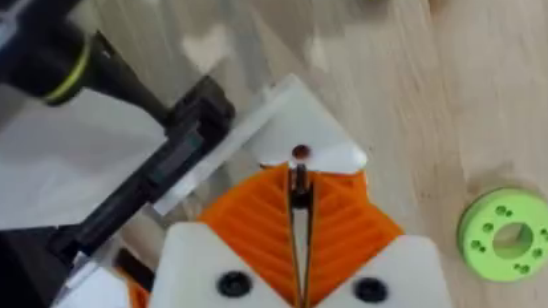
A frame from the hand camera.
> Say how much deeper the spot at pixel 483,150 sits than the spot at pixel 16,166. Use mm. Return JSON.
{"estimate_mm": 248}
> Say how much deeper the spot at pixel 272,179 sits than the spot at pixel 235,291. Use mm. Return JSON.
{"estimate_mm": 47}
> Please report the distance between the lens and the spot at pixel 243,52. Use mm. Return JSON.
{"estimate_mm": 394}
